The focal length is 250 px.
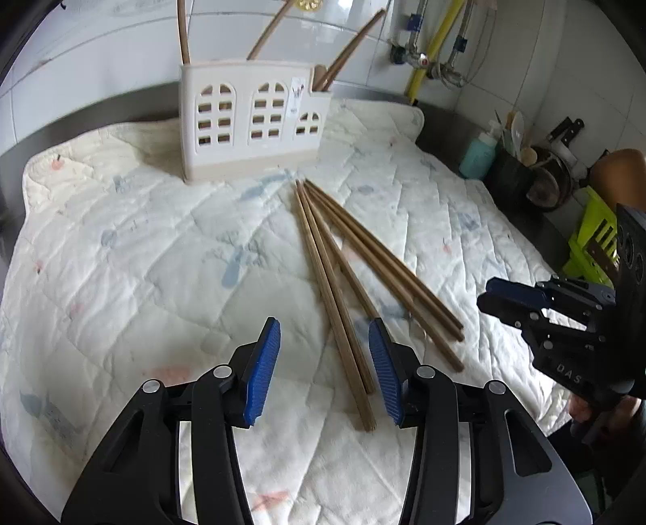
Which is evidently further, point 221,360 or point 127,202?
point 127,202

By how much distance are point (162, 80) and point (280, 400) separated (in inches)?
15.99

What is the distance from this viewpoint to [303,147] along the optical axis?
1.008 feet

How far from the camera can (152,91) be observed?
0.214 m

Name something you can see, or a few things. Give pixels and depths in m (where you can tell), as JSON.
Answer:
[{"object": "white quilted cloth", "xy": [121, 242], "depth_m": 0.173}, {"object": "green rack", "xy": [598, 234]}, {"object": "teal bottle", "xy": [479, 156], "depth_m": 0.444}, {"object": "yellow pipe", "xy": [432, 45]}, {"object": "cream utensil holder", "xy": [250, 121], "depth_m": 0.235}]

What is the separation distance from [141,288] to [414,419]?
0.193 meters

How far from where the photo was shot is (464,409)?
0.204 feet

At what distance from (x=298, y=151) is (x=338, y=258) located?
177mm

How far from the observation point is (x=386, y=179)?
0.348 meters

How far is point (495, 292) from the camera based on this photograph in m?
0.153

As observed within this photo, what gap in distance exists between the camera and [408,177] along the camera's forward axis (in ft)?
1.219

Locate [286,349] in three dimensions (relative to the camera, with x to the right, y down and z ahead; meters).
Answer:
(-0.025, 0.057, 0.152)

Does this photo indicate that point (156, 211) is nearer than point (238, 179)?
Yes

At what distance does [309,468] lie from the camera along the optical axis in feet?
0.337

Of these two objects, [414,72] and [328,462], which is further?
[414,72]

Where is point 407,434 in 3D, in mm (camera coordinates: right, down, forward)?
(52, 110, 125)

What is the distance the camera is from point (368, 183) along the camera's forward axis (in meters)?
0.325

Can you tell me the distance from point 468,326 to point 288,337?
0.156 metres
